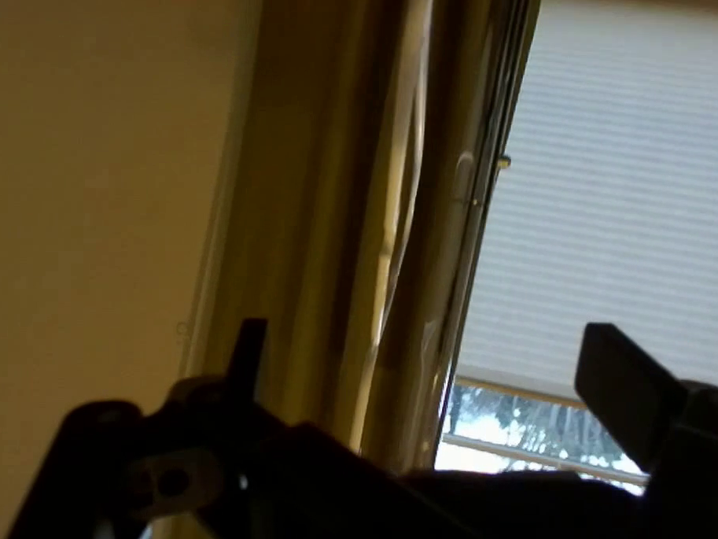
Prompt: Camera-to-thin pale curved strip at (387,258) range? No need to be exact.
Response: approx. 1.0 m

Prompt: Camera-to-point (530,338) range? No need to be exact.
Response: approx. 1.2 m

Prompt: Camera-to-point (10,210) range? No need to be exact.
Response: approx. 1.3 m

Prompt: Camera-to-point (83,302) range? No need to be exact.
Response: approx. 1.3 m

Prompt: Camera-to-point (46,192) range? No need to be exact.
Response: approx. 1.3 m

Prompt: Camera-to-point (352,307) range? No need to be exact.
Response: approx. 1.0 m

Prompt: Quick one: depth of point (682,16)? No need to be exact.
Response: approx. 1.2 m

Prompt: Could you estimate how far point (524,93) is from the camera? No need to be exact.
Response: approx. 1.2 m

